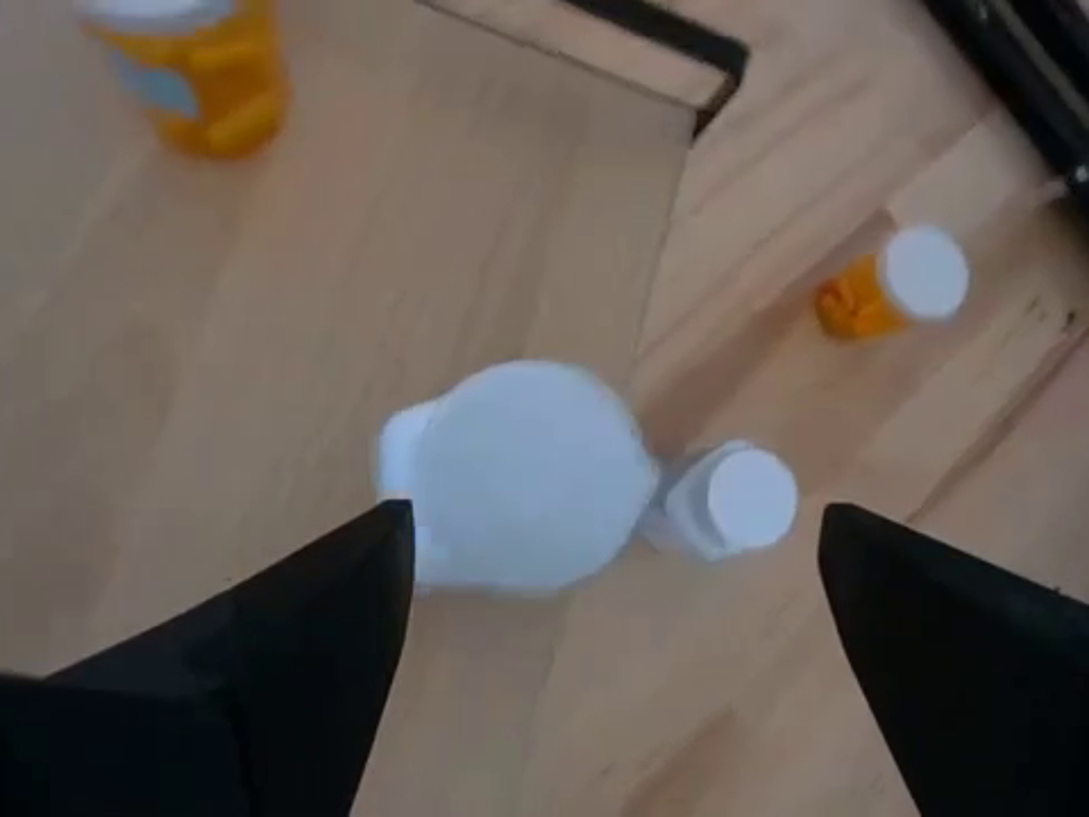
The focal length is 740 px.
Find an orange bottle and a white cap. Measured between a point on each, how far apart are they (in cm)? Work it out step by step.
Orange bottle: pixel (198, 48), depth ≈ 15.3 cm
White cap: pixel (924, 259), depth ≈ 34.5 cm
Gap across the image ≈ 24.7 cm
Depth gap = 34.5 − 15.3 = 19.2 cm
Distance = √(gap across the image² + depth gap²) = √(24.7² + 19.2²) = 31.3 cm
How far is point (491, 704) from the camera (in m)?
0.198
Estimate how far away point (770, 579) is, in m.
0.377
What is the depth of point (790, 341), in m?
0.397
